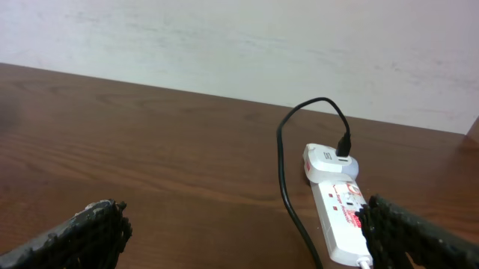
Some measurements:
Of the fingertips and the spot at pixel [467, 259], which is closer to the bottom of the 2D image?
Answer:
the spot at pixel [467, 259]
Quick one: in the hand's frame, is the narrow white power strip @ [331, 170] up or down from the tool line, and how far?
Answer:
11.8 centimetres down
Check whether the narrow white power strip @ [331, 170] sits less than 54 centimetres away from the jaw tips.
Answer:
yes
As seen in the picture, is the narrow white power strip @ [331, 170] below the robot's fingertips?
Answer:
no
